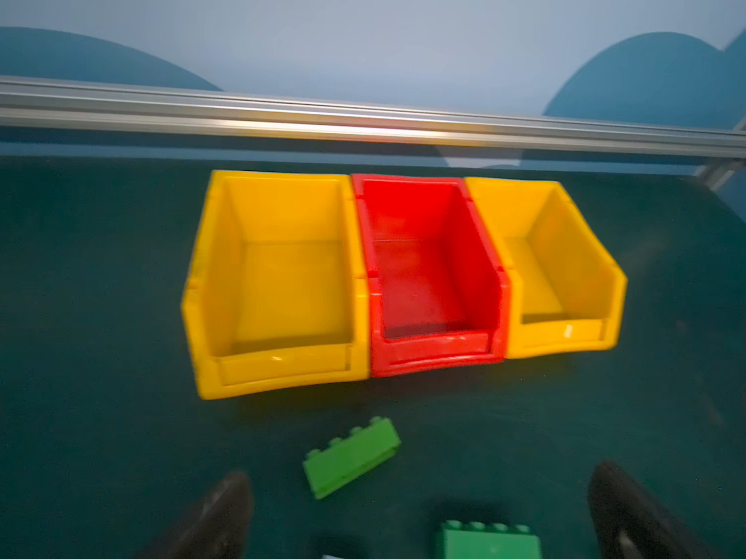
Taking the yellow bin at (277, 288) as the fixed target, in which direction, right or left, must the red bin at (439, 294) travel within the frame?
left
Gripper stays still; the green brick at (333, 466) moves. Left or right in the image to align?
right
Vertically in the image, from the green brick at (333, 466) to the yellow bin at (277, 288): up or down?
up
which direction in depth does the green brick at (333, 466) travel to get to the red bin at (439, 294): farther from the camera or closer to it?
farther
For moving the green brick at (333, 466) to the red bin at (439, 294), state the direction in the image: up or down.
up
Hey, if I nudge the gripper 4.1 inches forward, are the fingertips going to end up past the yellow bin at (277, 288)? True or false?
false
